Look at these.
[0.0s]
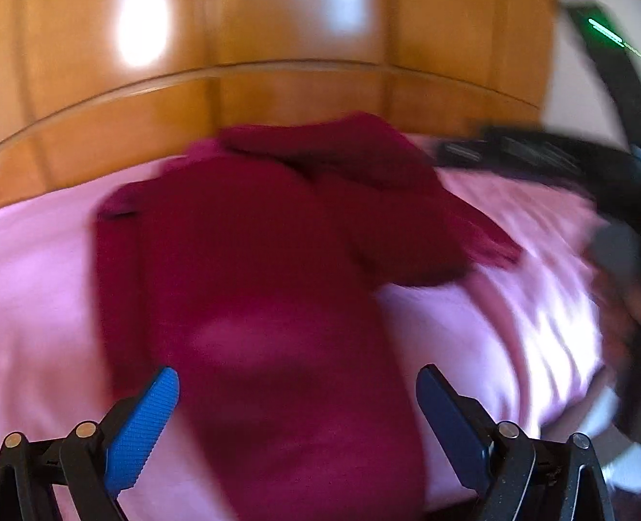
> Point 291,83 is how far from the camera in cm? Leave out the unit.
50.9
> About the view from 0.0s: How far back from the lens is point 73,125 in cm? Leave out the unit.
37.4
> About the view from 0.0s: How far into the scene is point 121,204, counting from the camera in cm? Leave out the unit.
27.3
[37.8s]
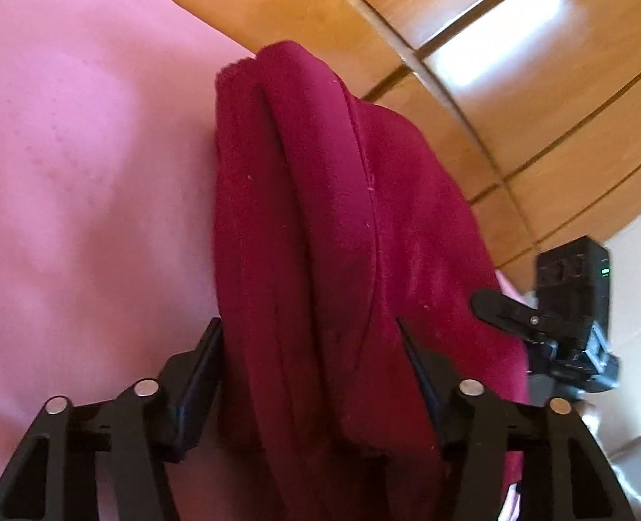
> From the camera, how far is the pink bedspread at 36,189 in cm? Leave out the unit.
9.7
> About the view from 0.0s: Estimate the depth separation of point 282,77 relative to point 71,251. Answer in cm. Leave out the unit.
26.7
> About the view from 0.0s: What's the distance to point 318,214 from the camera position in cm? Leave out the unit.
20.6
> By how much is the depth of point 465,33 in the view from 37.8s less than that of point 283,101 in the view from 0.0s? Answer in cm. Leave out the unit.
14.7
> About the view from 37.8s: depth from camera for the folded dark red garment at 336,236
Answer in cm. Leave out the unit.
10.8
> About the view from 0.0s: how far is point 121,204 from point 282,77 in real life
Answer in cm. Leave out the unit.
39.4
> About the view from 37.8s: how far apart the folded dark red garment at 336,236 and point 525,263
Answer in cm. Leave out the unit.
107.7
